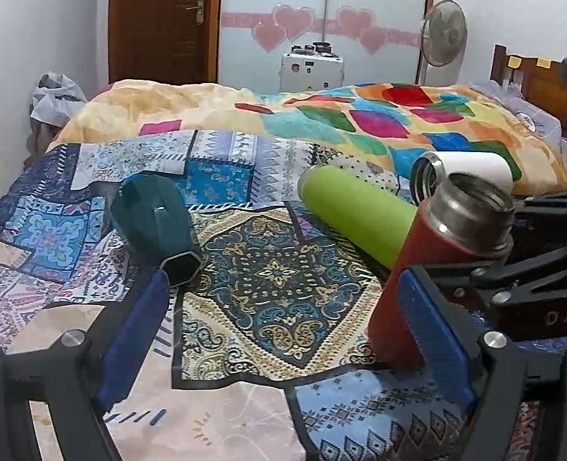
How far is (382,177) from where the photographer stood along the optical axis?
0.674 meters

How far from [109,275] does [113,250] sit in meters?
0.036

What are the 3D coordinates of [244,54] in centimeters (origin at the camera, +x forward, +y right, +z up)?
(195.0, -25.4, 112.4)

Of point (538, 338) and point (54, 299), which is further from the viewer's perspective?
point (54, 299)

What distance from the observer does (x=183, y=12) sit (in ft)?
7.120

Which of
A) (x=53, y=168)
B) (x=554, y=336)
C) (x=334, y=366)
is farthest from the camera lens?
(x=53, y=168)

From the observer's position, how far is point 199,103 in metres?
0.835

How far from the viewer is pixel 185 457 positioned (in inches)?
6.00

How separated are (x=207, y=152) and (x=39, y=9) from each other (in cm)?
168.4

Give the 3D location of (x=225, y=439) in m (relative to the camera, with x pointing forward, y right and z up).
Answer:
(0.168, -0.033, -0.124)

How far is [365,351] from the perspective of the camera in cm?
23.3

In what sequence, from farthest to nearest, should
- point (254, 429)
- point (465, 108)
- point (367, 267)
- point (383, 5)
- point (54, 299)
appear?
point (383, 5) → point (465, 108) → point (367, 267) → point (54, 299) → point (254, 429)

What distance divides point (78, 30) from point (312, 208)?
243.4 cm

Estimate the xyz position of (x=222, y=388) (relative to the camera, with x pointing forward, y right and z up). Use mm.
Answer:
(198, -39, -103)

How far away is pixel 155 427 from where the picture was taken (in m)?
0.164

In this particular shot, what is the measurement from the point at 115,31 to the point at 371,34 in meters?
2.040

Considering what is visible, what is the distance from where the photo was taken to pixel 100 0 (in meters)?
1.951

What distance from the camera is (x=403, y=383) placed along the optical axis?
0.664ft

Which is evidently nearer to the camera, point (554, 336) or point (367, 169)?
point (554, 336)

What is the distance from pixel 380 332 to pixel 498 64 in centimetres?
188.5

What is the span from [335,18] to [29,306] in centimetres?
225.0

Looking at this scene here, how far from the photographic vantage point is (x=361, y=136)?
76.3 centimetres

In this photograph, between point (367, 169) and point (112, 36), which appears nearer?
point (367, 169)
